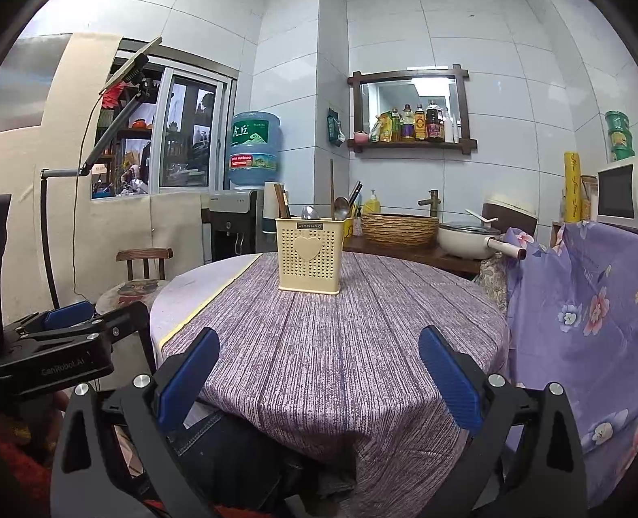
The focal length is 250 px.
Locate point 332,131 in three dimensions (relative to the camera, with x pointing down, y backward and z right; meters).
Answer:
(-0.684, -1.218, 0.074)

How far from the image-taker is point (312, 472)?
0.249 meters

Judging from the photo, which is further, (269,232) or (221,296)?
(269,232)

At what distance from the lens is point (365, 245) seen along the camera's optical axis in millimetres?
1127

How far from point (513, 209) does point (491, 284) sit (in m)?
0.402

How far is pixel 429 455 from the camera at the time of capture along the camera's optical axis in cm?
21.2

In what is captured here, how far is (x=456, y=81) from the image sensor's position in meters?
1.003

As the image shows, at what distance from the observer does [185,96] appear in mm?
1021

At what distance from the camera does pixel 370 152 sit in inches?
55.94

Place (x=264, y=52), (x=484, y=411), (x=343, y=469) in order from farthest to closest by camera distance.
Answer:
(x=264, y=52) → (x=343, y=469) → (x=484, y=411)

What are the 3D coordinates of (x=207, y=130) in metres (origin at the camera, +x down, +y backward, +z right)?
(-0.747, -1.203, -0.648)

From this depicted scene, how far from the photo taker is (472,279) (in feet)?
2.781

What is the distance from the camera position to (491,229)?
821 millimetres

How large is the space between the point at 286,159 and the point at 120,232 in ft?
3.012

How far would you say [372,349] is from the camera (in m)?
0.321

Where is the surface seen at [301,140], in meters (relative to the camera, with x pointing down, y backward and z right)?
(-0.617, -1.192, -0.088)

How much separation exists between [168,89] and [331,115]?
0.903 meters

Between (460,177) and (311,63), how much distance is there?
104.4 centimetres

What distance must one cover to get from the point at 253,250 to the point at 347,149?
874 mm

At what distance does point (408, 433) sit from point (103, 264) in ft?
3.828

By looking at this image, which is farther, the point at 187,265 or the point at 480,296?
the point at 187,265

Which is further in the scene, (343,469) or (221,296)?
(221,296)

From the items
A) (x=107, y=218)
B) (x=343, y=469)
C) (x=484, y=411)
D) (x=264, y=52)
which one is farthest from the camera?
(x=264, y=52)
